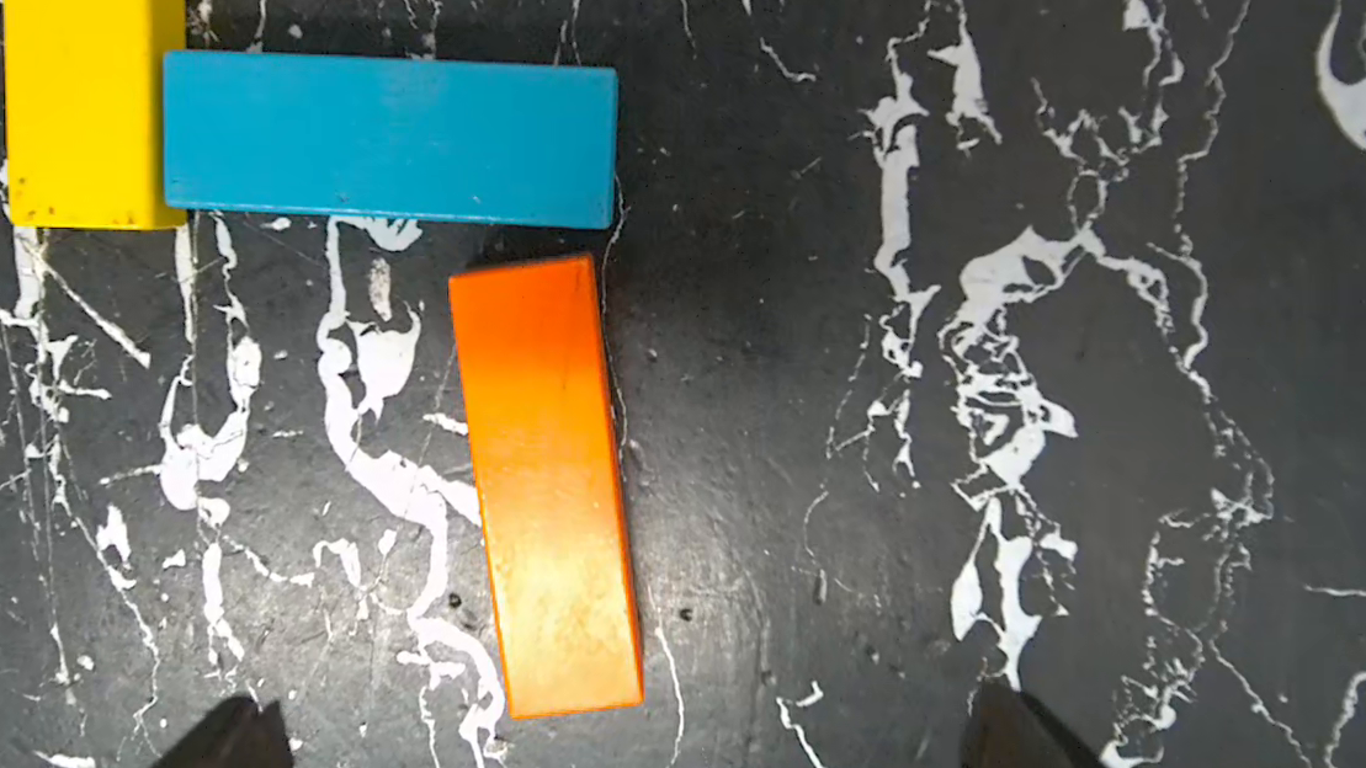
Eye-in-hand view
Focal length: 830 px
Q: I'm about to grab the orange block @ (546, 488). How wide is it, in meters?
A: 0.030
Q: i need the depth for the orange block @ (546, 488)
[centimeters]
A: 17.0
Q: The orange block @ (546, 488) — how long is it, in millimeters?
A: 89
